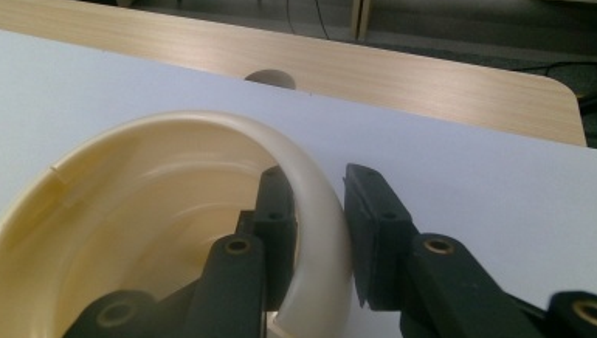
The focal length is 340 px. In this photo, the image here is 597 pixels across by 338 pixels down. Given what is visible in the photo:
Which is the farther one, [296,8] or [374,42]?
[296,8]

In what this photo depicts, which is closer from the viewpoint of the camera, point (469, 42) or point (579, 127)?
point (579, 127)

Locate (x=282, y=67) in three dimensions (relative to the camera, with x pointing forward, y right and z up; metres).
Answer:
(0.316, -0.015, 0.095)

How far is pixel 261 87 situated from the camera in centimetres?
26.8

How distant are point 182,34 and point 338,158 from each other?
241 millimetres

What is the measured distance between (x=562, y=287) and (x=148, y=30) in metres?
0.409

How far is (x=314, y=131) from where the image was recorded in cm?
23.8

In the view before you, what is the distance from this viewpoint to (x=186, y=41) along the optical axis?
1.134 feet

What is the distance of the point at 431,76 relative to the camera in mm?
300

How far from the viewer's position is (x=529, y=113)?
10.63 inches

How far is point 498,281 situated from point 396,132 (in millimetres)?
109

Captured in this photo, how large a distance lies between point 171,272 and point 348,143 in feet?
0.447

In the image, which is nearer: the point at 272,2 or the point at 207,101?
the point at 207,101

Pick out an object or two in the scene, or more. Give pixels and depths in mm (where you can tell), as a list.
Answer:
- wooden strip [425, 72]: 304 mm
- cream ribbed cup [115, 242]

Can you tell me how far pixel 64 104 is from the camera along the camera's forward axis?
0.260 metres

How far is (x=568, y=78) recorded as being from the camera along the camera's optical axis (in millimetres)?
1213

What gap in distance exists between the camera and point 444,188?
0.207m

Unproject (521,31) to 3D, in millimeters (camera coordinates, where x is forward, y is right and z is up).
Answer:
(1386, 900, 554)
